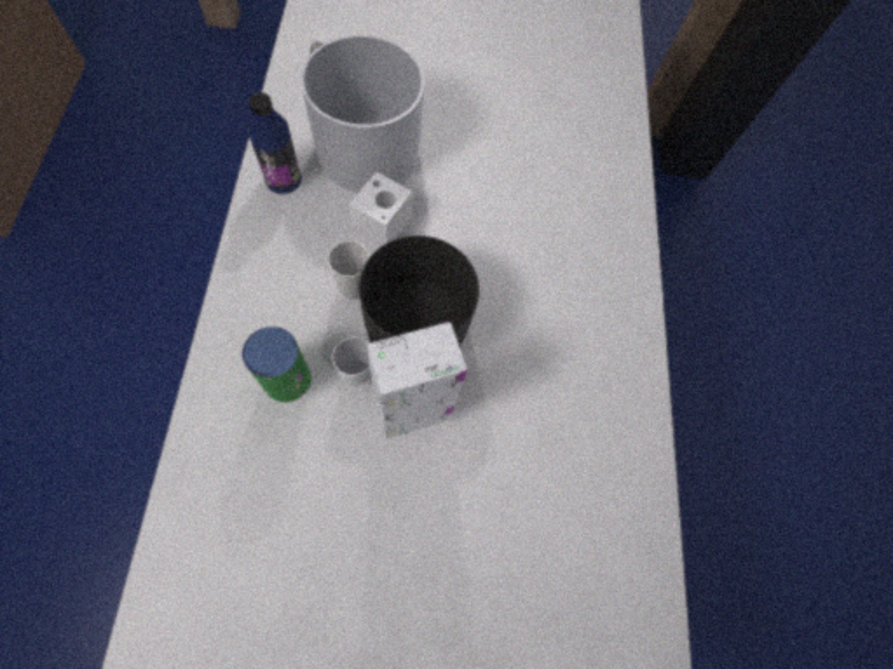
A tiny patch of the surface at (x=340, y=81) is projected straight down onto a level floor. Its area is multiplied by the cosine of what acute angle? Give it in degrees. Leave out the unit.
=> 89
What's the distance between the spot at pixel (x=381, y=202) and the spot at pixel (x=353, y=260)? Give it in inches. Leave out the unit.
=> 4.2
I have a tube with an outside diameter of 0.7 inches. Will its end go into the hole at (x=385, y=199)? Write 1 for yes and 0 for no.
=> 1
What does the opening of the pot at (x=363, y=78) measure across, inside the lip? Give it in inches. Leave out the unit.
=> 6.6
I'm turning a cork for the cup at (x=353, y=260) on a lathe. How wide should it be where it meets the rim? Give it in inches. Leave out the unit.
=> 2.1
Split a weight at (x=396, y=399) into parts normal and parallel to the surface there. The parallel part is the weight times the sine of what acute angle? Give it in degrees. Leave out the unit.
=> 90
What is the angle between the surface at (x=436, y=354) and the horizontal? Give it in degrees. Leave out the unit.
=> 0
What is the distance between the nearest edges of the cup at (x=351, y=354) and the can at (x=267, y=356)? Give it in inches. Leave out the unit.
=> 1.4
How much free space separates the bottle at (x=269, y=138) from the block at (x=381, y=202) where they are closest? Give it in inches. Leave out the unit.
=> 4.7
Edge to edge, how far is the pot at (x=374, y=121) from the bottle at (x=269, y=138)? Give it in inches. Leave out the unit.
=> 1.3
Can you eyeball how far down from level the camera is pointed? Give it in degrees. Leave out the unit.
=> 67
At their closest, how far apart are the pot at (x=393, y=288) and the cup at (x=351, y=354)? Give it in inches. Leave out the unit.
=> 0.5
